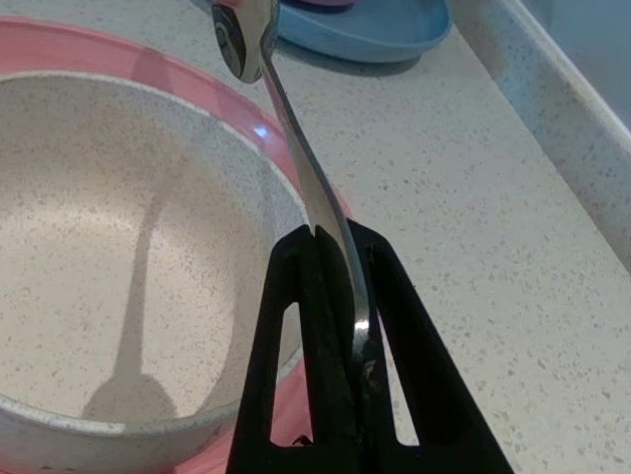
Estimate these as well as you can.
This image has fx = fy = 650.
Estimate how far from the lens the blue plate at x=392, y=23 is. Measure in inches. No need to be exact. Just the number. 17
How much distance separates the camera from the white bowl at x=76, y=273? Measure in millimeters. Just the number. 206
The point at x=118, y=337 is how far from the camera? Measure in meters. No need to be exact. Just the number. 0.20
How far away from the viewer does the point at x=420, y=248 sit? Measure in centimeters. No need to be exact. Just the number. 30
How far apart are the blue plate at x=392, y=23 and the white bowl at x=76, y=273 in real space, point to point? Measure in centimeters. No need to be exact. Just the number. 31
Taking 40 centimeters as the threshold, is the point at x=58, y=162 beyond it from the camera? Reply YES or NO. NO.
